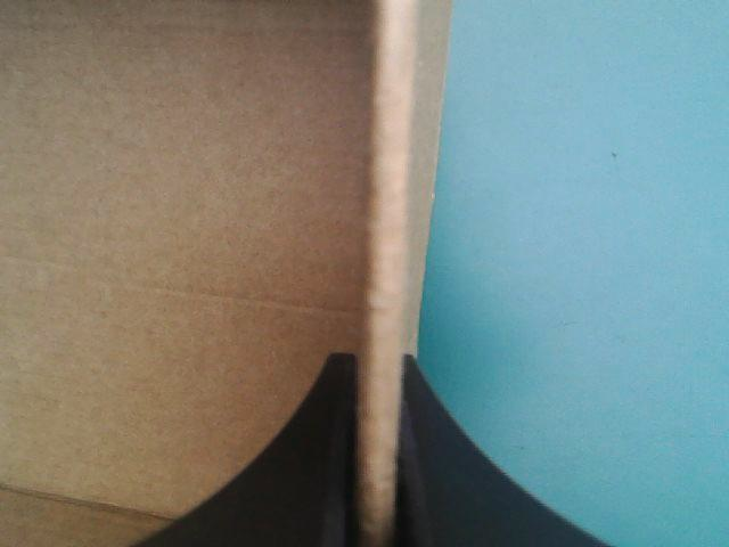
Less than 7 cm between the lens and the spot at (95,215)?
No.
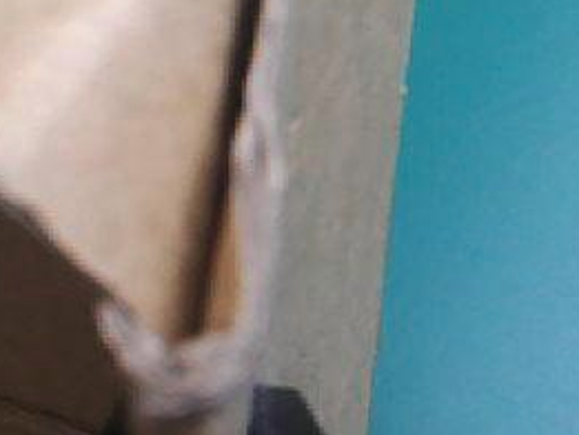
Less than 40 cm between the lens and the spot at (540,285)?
Yes.
